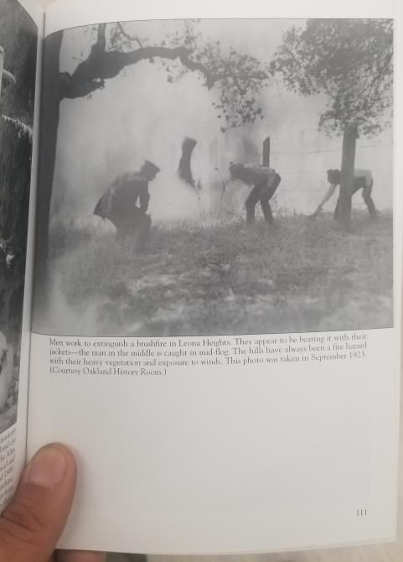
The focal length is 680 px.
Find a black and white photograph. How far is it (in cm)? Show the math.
Position in the image: (217, 179)
Edges: (39, 210), (391, 149)
Span in pixels = √((391 - 39)² + (210 - 149)²) = 357 px
Physical span ≈ 15.3 cm
Distance = focal length × physical span / span in pixels = 680 × 15.3 / 357 = 29.1 cm
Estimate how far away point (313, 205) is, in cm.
29.0
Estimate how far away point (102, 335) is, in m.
0.288
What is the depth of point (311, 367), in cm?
28.9
